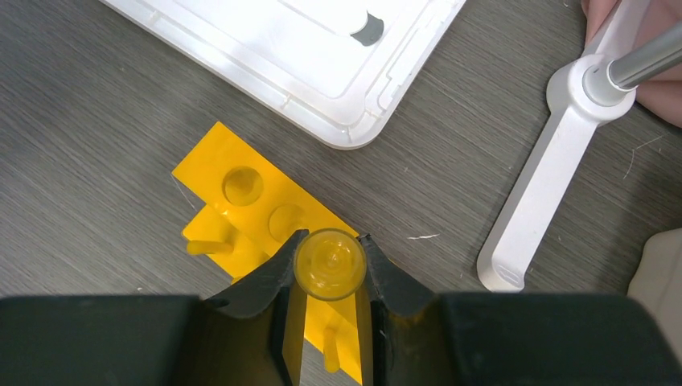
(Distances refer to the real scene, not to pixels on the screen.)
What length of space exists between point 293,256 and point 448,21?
0.901 feet

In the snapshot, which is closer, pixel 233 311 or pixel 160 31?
pixel 233 311

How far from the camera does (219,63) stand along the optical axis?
280 millimetres

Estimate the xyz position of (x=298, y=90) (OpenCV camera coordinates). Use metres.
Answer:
(-0.031, -0.087, 0.282)

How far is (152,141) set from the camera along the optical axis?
0.914ft

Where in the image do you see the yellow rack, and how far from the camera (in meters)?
(259,211), 0.183 meters

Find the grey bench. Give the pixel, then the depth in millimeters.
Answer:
(96, 136), 277 millimeters

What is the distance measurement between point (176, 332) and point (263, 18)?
1.031 feet

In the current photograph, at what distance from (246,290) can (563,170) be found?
10.82 inches

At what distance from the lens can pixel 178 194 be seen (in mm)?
273

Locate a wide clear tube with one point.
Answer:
(330,265)

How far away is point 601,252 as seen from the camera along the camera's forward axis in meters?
0.281

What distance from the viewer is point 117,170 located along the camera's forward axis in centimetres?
27.4

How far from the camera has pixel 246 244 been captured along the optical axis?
0.834 ft

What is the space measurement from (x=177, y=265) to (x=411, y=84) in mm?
240

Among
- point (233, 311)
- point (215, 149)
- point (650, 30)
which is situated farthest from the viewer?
point (650, 30)

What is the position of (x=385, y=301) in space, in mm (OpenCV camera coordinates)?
(11, 22, 75)

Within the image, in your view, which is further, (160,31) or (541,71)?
(541,71)

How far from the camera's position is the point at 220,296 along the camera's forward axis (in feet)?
0.261

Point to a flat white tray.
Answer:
(306, 64)

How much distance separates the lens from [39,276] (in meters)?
0.258
